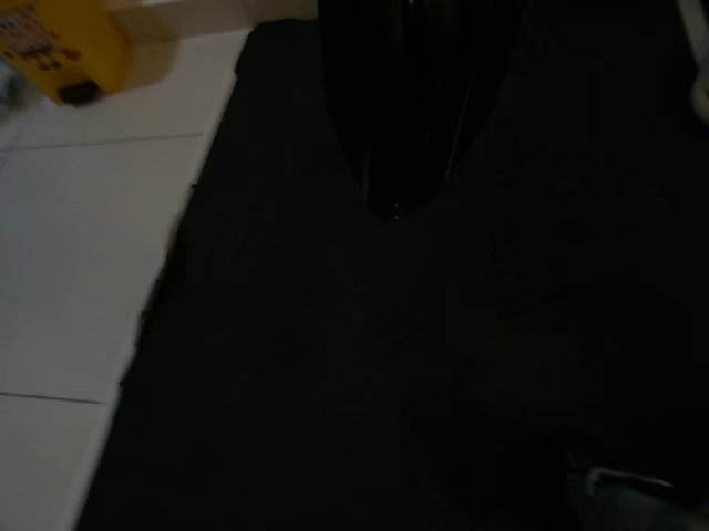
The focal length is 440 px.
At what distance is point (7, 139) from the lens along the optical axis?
2.758 feet

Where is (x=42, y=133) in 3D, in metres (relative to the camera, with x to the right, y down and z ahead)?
(-0.597, -0.268, 0.831)

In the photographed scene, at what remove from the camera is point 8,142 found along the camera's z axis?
840 mm

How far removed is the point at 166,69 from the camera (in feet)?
2.71

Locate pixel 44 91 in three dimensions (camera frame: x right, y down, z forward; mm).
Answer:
(-609, -358, 853)

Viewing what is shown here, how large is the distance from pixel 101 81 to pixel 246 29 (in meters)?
0.30

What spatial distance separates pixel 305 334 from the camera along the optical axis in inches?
21.25

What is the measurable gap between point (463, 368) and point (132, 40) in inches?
35.96

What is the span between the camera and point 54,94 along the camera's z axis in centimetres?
86.2

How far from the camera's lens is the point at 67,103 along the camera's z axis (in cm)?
87.5

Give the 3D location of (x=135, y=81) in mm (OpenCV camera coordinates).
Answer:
(-419, -368, 832)

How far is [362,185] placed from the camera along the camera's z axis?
0.307 ft

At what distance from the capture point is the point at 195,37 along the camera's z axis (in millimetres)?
854

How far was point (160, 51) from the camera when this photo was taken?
0.84 meters
